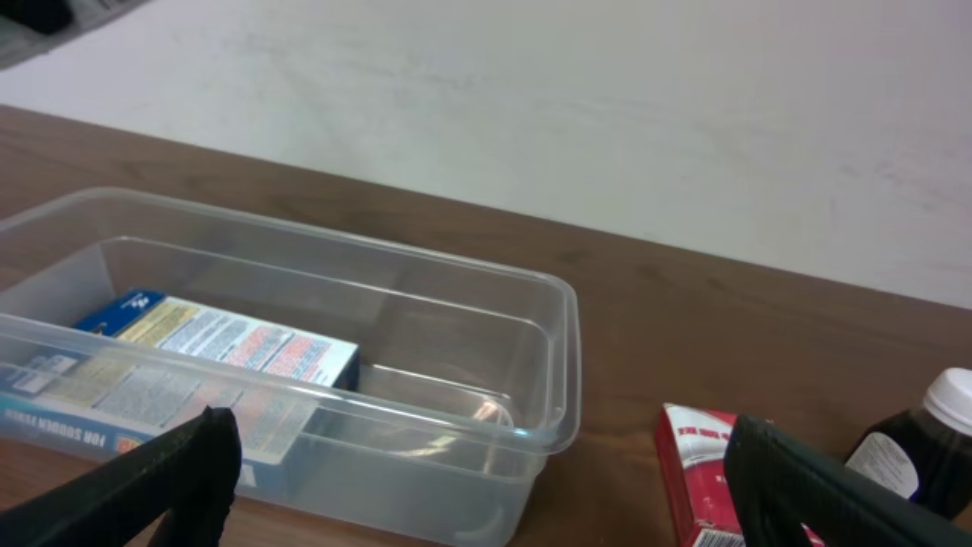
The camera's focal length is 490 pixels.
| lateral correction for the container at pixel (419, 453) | Left. |
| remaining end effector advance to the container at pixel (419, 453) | 3.6 in. |
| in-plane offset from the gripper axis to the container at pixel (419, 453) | Left by 1.1 in, down by 3.6 in. |
